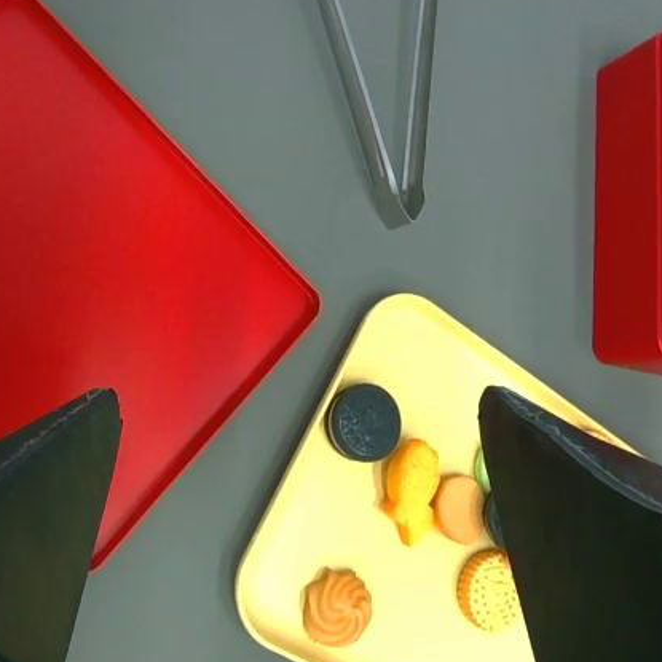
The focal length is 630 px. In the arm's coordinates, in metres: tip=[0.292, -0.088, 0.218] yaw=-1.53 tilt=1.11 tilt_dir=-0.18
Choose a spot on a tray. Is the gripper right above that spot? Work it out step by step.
Tray: at (0, 243)
Going straight down, the gripper lands at: (152, 428)
Offset right in the image ≈ -0.081 m
Offset up in the image ≈ 0.091 m
Image right, in the arm's axes = (cos(yaw), sin(yaw)) = (cos(-1.53), sin(-1.53)) = (0.041, -0.999)
Image up, in the arm's axes = (-sin(yaw), cos(yaw)) = (0.999, 0.041)
Move = offset right * image right + offset up * image up = -0.081 * (0.041, -0.999) + 0.091 * (0.999, 0.041) = (0.088, 0.085) m
Target = tip + move = (0.292, -0.088) + (0.088, 0.085) = (0.380, -0.003) m
Length of the move = sqrt(0.088^2 + 0.085^2) = 0.122 m
Lined up (within 0.02 m)? 0.122 >= 0.02, so no
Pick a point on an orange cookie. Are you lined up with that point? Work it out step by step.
Orange cookie: at (485, 589)
Going straight down, the gripper lands at: (152, 428)
Offset right in the image ≈ 0.204 m
Offset up in the image ≈ -0.096 m
Image right, in the arm's axes = (cos(yaw), sin(yaw)) = (cos(-1.53), sin(-1.53)) = (0.041, -0.999)
Image up, in the arm's axes = (-sin(yaw), cos(yaw)) = (0.999, 0.041)
Move = offset right * image right + offset up * image up = 0.204 * (0.041, -0.999) + (-0.096) * (0.999, 0.041) = (-0.088, -0.208) m
Target = tip + move = (0.292, -0.088) + (-0.088, -0.208) = (0.204, -0.296) m
Length of the move = sqrt((-0.088)^2 + (-0.208)^2) = 0.226 m
Lined up (within 0.02 m)? 0.226 >= 0.02, so no
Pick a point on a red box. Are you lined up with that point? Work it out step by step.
Red box: at (634, 214)
Going straight down, the gripper lands at: (152, 428)
Offset right in the image ≈ 0.328 m
Offset up in the image ≈ 0.154 m
Image right, in the arm's axes = (cos(yaw), sin(yaw)) = (cos(-1.53), sin(-1.53)) = (0.041, -0.999)
Image up, in the arm's axes = (-sin(yaw), cos(yaw)) = (0.999, 0.041)
Move = offset right * image right + offset up * image up = 0.328 * (0.041, -0.999) + 0.154 * (0.999, 0.041) = (0.167, -0.321) m
Target = tip + move = (0.292, -0.088) + (0.167, -0.321) = (0.459, -0.409) m
Length of the move = sqrt(0.167^2 + (-0.321)^2) = 0.362 m
Lined up (within 0.02 m)? 0.362 >= 0.02, so no
